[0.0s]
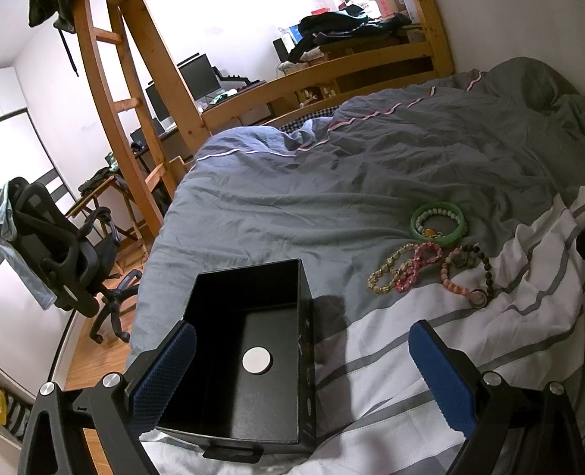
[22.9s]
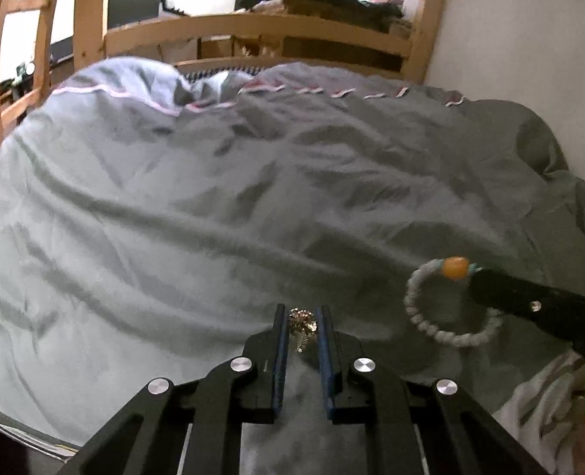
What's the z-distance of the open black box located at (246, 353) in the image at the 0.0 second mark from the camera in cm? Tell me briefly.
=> Around 26.0 centimeters.
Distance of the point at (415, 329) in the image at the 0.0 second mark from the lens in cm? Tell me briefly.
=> 10.1 centimeters or so.
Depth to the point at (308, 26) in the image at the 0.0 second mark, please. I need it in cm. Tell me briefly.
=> Roughly 98.5 centimeters.
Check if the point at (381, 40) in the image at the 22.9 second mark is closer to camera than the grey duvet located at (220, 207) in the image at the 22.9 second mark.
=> No.
